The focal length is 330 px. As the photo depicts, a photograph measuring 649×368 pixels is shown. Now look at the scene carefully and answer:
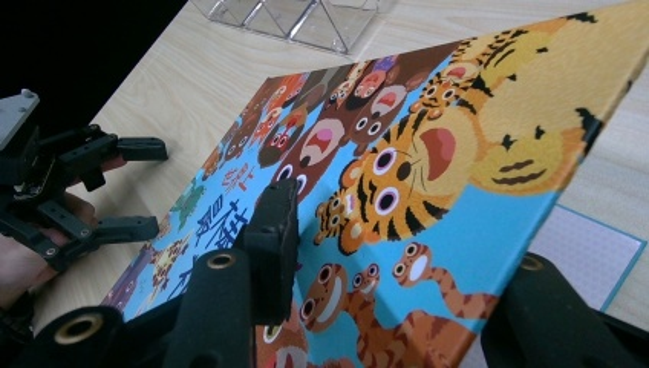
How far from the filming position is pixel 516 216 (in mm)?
56

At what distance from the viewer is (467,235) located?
0.062 metres

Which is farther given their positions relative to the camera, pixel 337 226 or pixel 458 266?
pixel 337 226

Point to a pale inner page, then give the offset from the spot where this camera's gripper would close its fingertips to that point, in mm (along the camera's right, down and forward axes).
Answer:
(594, 243), offset (113, 20, 36)

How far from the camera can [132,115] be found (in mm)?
394

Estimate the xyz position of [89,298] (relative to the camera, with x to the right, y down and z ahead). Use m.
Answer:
(-0.209, 0.102, 0.294)

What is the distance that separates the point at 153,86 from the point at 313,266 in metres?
0.390

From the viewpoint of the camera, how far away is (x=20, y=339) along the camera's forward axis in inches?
11.97

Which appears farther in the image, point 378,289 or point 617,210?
point 617,210

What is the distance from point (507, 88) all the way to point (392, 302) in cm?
5.2

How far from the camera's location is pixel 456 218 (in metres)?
0.065

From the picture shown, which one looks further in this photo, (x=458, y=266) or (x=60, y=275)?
(x=60, y=275)

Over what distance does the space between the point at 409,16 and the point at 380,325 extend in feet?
0.820

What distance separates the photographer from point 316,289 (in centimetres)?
8.7

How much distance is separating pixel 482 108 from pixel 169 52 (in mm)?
434

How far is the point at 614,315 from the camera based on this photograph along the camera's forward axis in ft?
0.448

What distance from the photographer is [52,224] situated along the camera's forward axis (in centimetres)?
24.9

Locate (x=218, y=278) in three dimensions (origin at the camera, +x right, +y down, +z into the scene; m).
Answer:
(-0.020, 0.018, 0.063)
